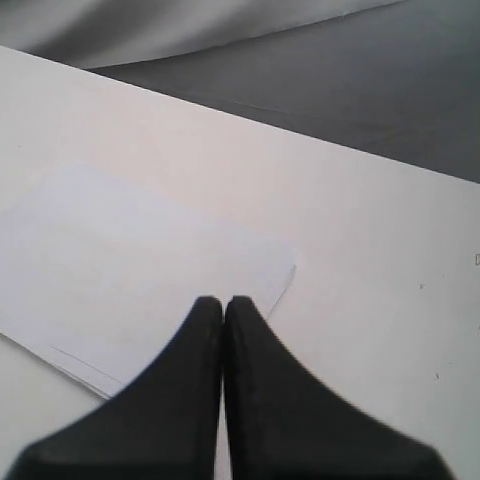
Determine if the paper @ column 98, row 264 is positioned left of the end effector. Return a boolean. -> True
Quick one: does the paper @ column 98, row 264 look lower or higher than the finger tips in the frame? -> Higher
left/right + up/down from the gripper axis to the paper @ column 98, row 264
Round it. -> 11 cm to the left, 14 cm down
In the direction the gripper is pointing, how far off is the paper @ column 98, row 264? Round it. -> Roughly 34 cm
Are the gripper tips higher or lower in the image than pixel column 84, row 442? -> Higher
